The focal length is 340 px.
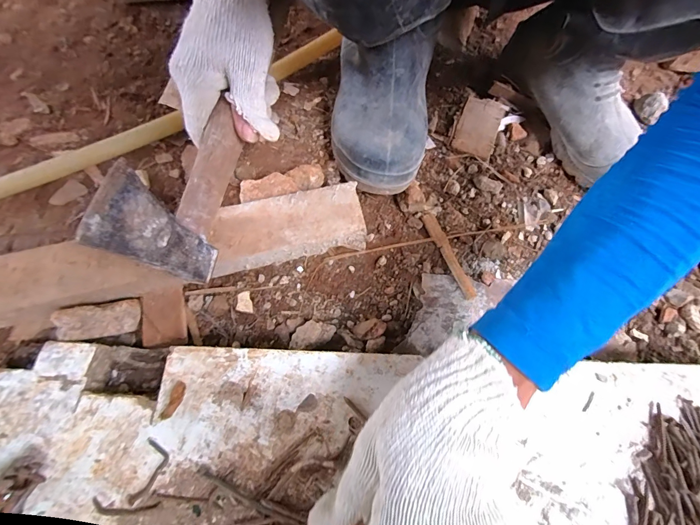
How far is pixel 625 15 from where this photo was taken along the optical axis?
0.993 ft

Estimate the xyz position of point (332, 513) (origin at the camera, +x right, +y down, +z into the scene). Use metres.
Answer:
(-0.010, 0.150, 0.207)

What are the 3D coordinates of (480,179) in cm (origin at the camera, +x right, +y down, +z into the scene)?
(15.1, -9.7, 39.7)

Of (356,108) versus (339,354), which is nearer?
(339,354)

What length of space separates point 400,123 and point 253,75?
0.151m

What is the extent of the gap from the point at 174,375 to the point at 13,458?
0.365 feet

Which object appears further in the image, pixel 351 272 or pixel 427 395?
pixel 351 272

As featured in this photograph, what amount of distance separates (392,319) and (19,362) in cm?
31.4

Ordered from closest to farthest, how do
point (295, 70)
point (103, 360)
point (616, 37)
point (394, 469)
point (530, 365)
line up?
point (394, 469), point (530, 365), point (103, 360), point (616, 37), point (295, 70)

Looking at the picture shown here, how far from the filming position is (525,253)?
370 mm

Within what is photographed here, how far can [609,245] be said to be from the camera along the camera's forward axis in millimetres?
203

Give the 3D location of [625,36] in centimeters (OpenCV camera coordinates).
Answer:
(25.0, -20.5, 30.9)

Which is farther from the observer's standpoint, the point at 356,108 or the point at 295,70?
the point at 295,70

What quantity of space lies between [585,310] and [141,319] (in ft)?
1.144

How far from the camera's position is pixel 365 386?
0.267 meters

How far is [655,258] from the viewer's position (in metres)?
0.196

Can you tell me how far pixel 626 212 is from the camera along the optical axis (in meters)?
0.205

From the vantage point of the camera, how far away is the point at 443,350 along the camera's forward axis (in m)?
0.224

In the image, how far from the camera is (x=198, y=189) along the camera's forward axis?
27.0 centimetres

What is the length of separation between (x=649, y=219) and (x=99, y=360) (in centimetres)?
39.1

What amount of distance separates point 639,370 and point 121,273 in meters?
0.437

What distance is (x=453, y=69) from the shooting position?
46.5 cm

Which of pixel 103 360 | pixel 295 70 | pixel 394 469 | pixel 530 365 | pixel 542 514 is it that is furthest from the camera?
pixel 295 70
